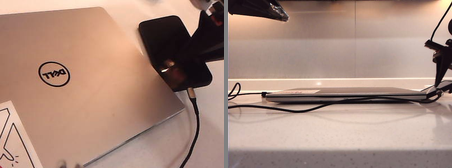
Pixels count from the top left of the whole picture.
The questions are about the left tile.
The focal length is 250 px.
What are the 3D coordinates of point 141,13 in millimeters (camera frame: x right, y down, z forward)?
(62, -150, 538)

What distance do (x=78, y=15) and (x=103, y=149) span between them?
0.23m

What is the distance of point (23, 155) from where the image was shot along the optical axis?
9.40 inches

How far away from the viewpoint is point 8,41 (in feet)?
1.02

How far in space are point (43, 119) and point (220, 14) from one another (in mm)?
291

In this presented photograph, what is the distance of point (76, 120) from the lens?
286 mm

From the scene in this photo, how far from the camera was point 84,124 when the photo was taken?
288 mm

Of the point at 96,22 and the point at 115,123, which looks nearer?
the point at 115,123

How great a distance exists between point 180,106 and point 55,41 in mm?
199

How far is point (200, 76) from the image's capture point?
1.429 ft

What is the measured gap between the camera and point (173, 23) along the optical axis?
0.54 meters

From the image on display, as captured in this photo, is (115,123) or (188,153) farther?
(188,153)

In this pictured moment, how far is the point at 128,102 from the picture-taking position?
33.7 centimetres

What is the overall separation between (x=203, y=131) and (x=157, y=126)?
0.260ft

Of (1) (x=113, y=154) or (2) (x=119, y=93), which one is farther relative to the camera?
(2) (x=119, y=93)

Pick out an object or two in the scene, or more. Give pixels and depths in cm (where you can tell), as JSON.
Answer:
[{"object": "charging cable", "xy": [196, 134]}, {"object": "phone", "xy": [165, 40], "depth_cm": 48.9}]

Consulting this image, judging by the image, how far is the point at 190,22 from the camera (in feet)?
1.98

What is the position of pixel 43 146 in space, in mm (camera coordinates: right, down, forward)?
(-68, 62, 252)
